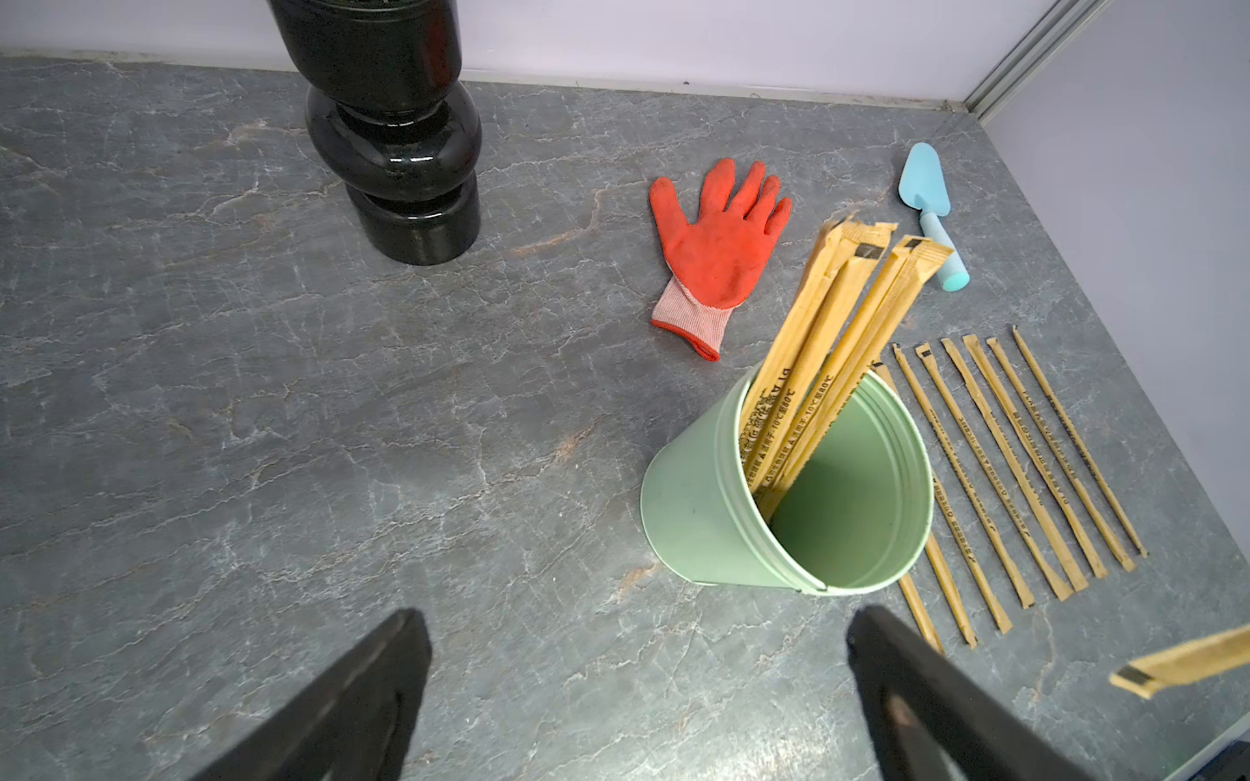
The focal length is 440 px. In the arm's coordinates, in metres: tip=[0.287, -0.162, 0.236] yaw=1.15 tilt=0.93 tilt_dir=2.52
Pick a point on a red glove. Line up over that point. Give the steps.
Red glove: pixel (717, 243)
Spot straight below the gripper: (546, 611)
Offset right in the picture ≈ 0.138 m
Offset up in the picture ≈ 0.297 m
Picture right, in the arm's axes = (cos(yaw), sin(yaw)) = (cos(1.15), sin(1.15)) = (0.408, 0.913)
Picture up, in the arm's axes = (-sin(yaw), cos(yaw)) = (-0.913, 0.408)
Move = offset right * picture right + offset up * picture up = 0.138 * (0.408, 0.913) + 0.297 * (-0.913, 0.408) = (-0.215, 0.247) m
New position = tip + move = (0.287, -0.162) + (-0.215, 0.247) = (0.072, 0.085) m
Length of the move = sqrt((-0.215)^2 + 0.247^2) = 0.327 m
Lined up before moving (within 0.02 m)? 0.327 >= 0.02, so no
